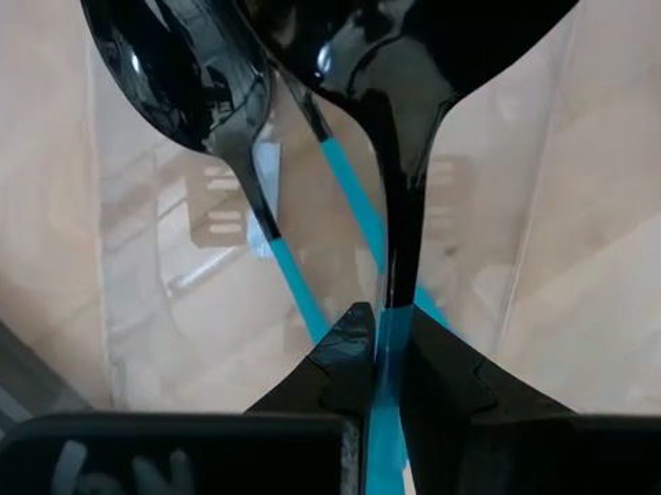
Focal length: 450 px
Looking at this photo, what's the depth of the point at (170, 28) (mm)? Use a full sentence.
The point at (170, 28) appears at a camera distance of 114mm.

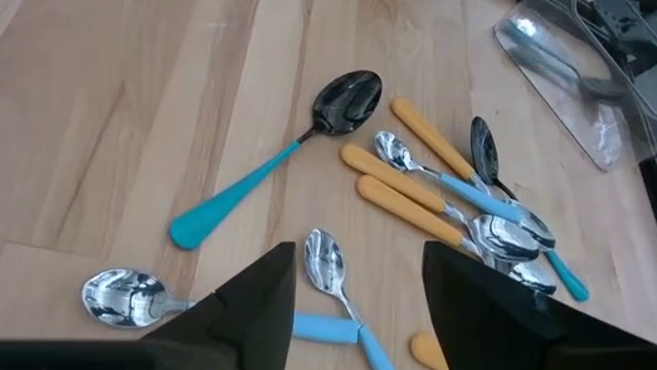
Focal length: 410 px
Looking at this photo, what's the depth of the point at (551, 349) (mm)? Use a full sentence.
The point at (551, 349) appears at a camera distance of 57mm.

